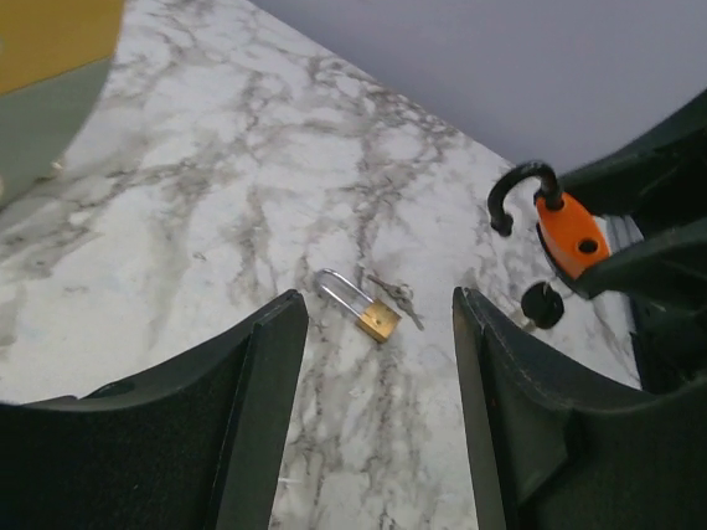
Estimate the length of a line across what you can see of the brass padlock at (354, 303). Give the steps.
True span ≈ 7.4 cm
Opposite edges: (316, 274), (392, 331)
Span in pixels = √((392 - 316)² + (331 - 274)²) = 95 px
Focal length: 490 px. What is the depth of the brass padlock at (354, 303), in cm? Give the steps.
Depth = focal length × true span / span in pixels = 490 × 7.4 / 95 = 38.2 cm
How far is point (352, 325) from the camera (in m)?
0.366
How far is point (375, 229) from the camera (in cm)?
46.1
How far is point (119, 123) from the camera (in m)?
0.397
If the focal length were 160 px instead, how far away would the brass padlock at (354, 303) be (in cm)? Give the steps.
Depth = focal length × true span / span in pixels = 160 × 7.4 / 95 = 12.5 cm
